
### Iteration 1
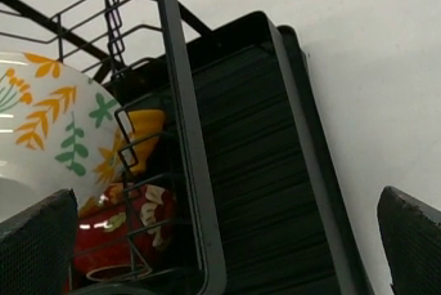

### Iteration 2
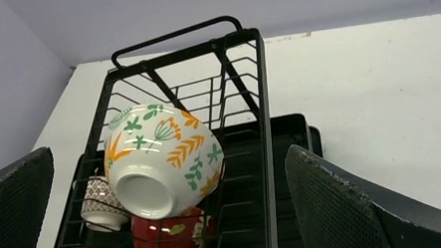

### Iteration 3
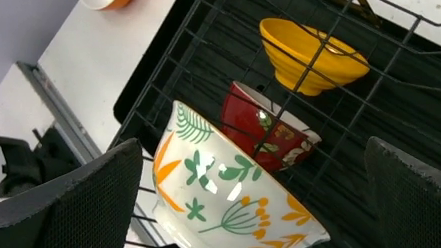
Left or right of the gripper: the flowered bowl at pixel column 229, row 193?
left
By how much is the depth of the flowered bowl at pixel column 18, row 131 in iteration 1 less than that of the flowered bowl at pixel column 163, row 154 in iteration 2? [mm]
77 mm
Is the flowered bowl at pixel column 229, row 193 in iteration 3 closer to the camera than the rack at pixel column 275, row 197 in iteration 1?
yes
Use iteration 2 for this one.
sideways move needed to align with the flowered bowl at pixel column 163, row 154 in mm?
6 mm to the left
